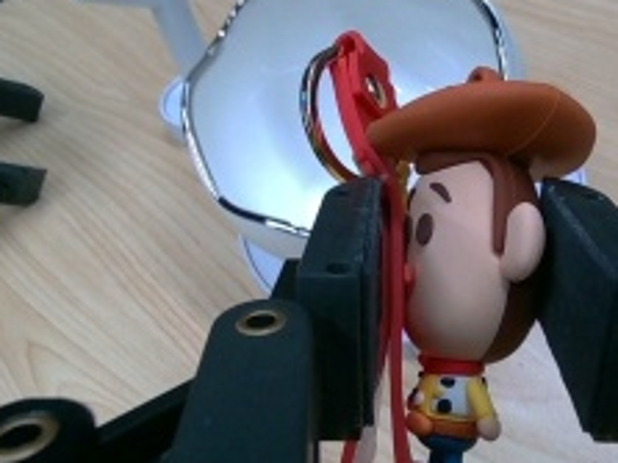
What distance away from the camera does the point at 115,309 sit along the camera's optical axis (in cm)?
30.5

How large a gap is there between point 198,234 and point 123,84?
0.151 meters

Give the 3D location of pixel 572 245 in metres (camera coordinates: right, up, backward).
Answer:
(0.038, -0.002, -0.082)

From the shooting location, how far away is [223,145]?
25.7cm

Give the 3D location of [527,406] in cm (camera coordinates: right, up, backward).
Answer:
(8.5, -6.8, -22.5)

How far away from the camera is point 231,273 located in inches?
11.83

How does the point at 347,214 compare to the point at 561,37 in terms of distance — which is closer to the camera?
the point at 347,214

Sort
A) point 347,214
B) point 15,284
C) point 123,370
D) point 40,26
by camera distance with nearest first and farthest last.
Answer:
point 347,214 → point 123,370 → point 15,284 → point 40,26

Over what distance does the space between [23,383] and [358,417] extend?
25.1cm

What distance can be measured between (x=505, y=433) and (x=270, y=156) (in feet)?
0.512

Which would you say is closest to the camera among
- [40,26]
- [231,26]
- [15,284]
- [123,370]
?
[231,26]

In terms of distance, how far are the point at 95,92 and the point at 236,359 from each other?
15.25 inches

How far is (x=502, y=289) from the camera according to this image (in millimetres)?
89

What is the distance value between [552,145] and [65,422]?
0.080 m

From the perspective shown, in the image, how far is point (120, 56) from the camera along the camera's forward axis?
43.8 cm

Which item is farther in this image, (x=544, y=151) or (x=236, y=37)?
(x=236, y=37)

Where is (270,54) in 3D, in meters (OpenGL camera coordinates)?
(-0.016, 0.079, -0.273)

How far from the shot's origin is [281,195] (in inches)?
10.83

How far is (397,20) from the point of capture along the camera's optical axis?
0.837ft

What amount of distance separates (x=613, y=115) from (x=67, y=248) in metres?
0.297

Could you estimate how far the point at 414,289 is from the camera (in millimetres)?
94

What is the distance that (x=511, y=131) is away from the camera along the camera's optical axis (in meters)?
0.095
